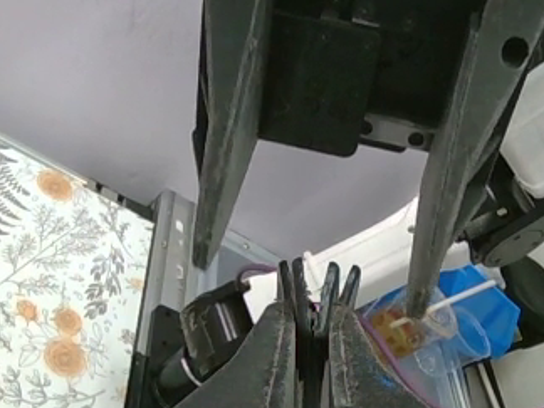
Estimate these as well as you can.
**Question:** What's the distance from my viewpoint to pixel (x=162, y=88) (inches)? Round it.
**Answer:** Somewhere near 30 in.

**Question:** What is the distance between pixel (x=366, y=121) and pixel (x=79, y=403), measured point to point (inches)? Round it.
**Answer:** The distance is about 18 in.

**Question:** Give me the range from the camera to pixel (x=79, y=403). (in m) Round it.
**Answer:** The depth is 0.59 m.

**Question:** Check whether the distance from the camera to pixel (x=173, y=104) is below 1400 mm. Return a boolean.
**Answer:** True

